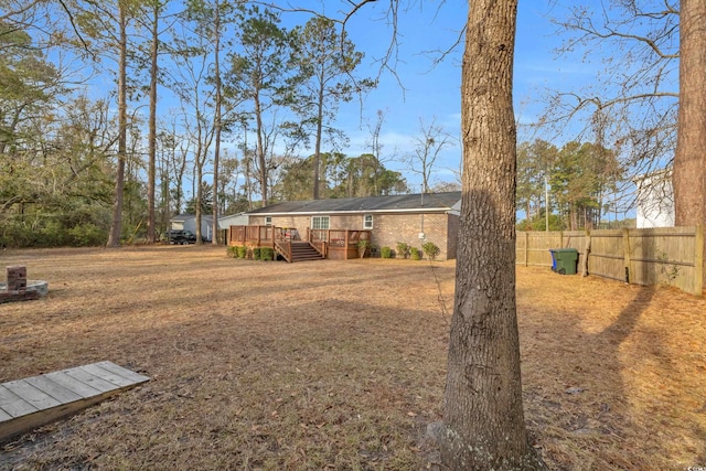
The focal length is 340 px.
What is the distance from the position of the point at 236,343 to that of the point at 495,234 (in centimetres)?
340

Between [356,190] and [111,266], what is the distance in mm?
28416

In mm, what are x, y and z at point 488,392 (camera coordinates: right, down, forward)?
(740, 858, 1866)

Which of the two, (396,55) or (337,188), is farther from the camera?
(337,188)

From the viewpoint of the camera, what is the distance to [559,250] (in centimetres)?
1070

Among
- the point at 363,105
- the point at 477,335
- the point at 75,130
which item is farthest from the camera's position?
the point at 75,130

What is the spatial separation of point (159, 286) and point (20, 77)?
7.88 metres

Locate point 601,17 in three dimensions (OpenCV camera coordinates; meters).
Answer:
(5.66, -4.97, 7.75)

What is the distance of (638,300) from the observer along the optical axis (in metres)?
6.46

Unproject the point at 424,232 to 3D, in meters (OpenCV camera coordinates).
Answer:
(3.45, -0.16, 16.53)

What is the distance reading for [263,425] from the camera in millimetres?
2371

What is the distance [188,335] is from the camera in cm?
438

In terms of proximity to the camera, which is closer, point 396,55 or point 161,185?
point 396,55

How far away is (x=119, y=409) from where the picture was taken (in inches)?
102

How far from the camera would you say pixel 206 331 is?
4.58 m

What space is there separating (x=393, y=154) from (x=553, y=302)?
1889 cm

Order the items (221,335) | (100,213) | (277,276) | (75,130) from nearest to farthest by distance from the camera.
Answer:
(221,335) → (277,276) → (75,130) → (100,213)

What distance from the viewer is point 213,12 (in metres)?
21.0

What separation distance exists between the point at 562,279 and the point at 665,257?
9.33ft

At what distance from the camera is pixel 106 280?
28.2 feet

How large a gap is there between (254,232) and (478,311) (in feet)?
51.2

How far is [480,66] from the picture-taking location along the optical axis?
1.92m

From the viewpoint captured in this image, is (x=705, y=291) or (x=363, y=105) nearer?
(x=363, y=105)
